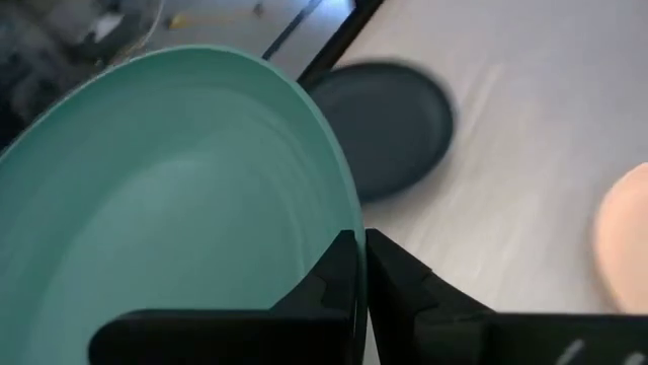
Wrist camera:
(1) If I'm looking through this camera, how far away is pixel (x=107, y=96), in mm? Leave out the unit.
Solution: 183
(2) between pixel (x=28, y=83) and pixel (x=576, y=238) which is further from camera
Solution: pixel (x=28, y=83)
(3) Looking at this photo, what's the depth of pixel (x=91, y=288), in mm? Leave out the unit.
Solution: 169
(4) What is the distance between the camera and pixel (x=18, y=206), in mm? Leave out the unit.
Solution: 181
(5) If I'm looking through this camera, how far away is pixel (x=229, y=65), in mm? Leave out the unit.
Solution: 161
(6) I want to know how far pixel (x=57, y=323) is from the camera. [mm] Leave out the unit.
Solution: 167
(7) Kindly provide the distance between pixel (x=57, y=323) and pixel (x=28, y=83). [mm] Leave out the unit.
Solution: 2859
